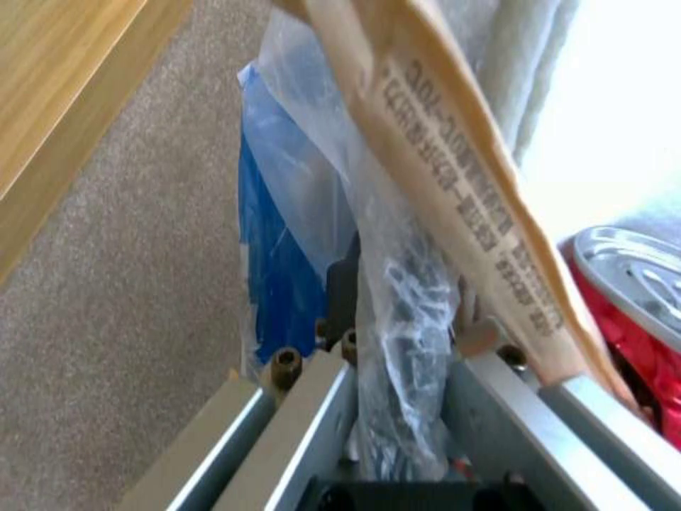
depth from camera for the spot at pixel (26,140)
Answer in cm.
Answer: roughly 28.8 cm
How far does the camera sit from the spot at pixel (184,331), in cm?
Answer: roughly 40.4 cm
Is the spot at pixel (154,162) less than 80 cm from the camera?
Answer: yes
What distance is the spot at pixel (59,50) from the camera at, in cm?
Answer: roughly 30.4 cm
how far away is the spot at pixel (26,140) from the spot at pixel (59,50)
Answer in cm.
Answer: roughly 6.8 cm
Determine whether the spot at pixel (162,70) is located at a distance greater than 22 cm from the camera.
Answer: yes
